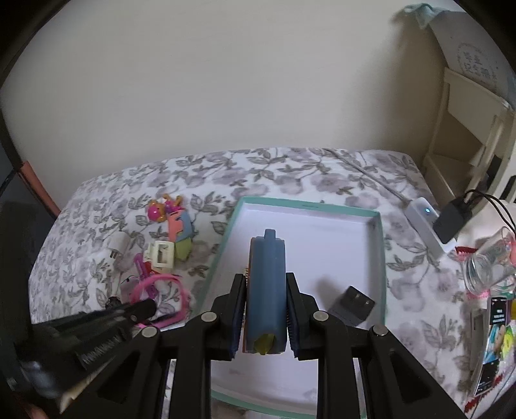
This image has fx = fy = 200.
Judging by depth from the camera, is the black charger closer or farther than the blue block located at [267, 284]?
Farther.
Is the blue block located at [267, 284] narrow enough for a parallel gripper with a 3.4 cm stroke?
Yes.
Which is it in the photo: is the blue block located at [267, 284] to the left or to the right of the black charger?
Left.
